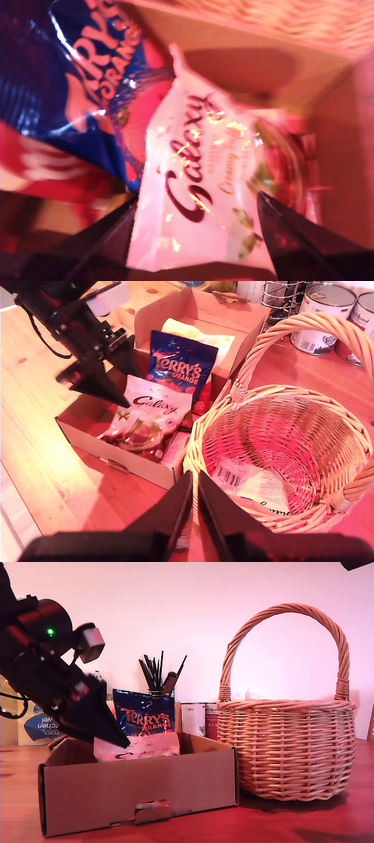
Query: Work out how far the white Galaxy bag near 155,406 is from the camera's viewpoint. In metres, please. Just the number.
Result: 0.418
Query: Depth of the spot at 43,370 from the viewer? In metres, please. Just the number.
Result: 0.554
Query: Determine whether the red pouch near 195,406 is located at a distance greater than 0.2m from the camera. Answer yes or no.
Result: Yes
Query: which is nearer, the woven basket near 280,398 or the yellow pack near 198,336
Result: woven basket
